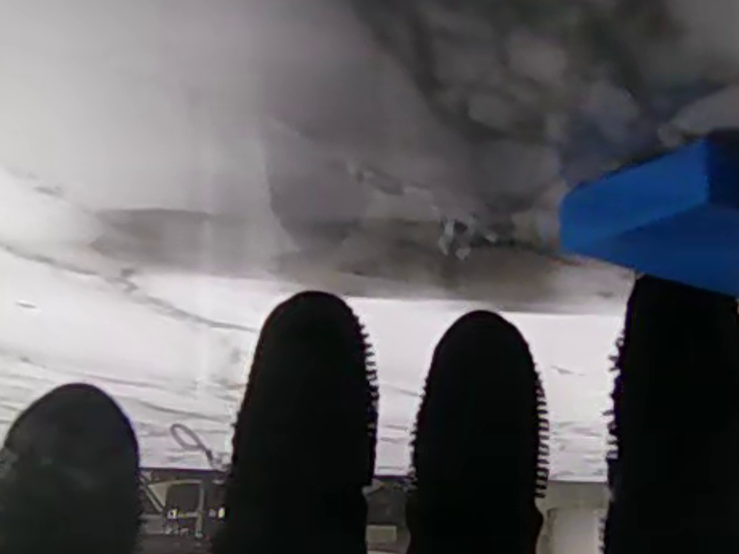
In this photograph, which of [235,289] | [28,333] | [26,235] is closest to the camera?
[26,235]

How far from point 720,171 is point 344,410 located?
5.9cm

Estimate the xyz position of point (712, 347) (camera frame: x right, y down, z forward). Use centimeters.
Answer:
(4.6, 0.9, 11.3)

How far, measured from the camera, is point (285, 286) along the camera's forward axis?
140mm

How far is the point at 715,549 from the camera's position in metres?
0.110

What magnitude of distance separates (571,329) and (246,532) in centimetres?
7.6

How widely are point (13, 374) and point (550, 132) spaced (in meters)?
0.186

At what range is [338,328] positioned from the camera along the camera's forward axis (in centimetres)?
12.0

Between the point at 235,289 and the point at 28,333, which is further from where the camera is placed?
the point at 28,333

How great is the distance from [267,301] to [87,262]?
30mm

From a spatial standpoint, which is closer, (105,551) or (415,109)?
(415,109)

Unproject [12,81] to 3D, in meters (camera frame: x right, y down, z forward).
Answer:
(-0.031, -0.017, 0.081)

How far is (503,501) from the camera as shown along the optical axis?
0.371 ft

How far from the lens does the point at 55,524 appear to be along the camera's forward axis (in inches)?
4.45

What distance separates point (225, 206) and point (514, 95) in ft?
0.143

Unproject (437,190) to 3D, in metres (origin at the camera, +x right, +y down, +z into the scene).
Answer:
(0.008, -0.010, 0.100)

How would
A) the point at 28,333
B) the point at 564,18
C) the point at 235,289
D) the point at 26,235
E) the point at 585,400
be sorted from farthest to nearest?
the point at 585,400
the point at 28,333
the point at 235,289
the point at 26,235
the point at 564,18

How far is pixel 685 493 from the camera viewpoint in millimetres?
111

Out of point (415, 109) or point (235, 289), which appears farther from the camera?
point (235, 289)

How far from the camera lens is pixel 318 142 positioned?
90mm

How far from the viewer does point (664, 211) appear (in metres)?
0.086

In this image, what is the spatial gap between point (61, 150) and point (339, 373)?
4.5 cm

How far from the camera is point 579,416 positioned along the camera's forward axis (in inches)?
10.66
